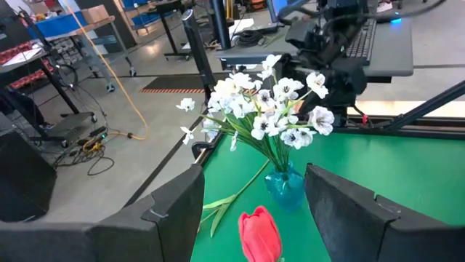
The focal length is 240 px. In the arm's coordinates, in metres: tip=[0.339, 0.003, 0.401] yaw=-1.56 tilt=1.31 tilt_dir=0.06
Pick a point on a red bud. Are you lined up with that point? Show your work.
Red bud: pixel (260, 233)
Spot straight below the gripper: below the picture
Gap right in the picture ≈ -0.008 m
Gap up in the picture ≈ 0.025 m
Picture right, in the arm's axes = (cos(yaw), sin(yaw)) = (cos(-1.56), sin(-1.56)) = (0.011, -1.000)
Picture up, in the arm's axes = (-sin(yaw), cos(yaw)) = (1.000, 0.011)
Move = gap right × picture right + gap up × picture up = -0.008 × (0.011, -1.000) + 0.025 × (1.000, 0.011) = (0.025, 0.008) m
Goal = tip + move = (0.339, 0.003) + (0.025, 0.008) = (0.364, 0.011) m
Distance to move = √(0.025² + 0.008²) = 0.026 m
Lined up (within 0.02 m)? 0.026 ≥ 0.02, so no
